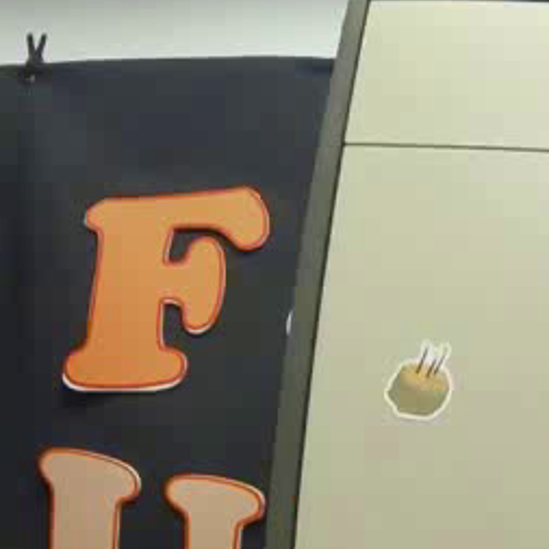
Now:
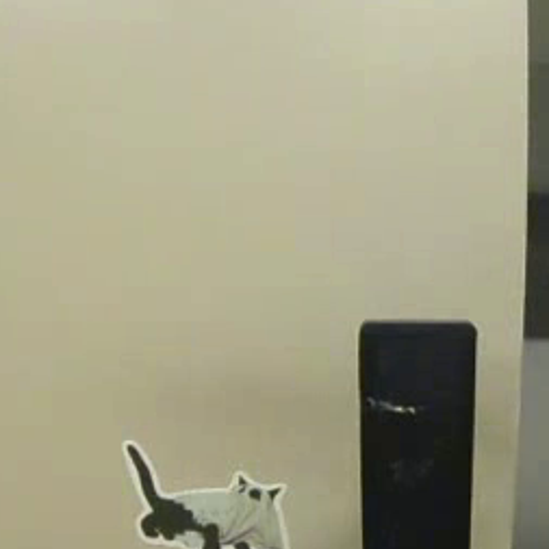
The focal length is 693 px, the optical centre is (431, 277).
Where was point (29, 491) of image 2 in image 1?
out of view
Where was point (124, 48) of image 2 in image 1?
[512, 495]
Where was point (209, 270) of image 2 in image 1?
out of view
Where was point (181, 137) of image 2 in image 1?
[545, 546]
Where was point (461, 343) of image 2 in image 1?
out of view
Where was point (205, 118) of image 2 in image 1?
out of view
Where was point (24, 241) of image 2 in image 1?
out of view
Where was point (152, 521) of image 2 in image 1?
out of view
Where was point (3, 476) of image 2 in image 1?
out of view
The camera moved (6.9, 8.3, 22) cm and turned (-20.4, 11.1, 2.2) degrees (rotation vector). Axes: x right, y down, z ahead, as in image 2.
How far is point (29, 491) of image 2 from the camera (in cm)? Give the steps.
In image 1: out of view, so can't triangulate
Estimated depth ≈ 20.1 cm
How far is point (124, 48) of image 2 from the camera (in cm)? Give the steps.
In image 1: (512, 495)
Lens distortion: too large to triangulate
Estimated depth ≈ 19.5 cm
